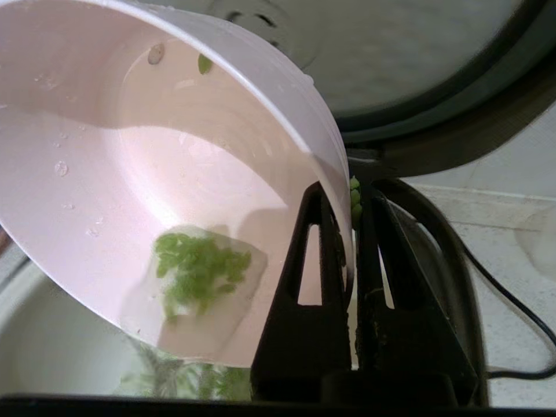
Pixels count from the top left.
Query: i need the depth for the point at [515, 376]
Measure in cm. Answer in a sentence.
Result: The point at [515, 376] lies at roughly 31.6 centimeters from the camera.
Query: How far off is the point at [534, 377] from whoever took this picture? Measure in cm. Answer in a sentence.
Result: Relative to the camera, the point at [534, 377] sits at a depth of 31.4 centimeters.
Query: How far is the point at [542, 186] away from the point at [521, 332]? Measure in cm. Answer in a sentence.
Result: As the crow flies, the point at [542, 186] to the point at [521, 332] is 14.8 centimeters.
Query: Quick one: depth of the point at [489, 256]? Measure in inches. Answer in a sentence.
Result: Looking through the camera, the point at [489, 256] is about 15.9 inches away.
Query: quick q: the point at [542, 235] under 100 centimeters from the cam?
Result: Yep
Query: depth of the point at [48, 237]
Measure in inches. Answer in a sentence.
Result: The camera is separated from the point at [48, 237] by 6.8 inches.
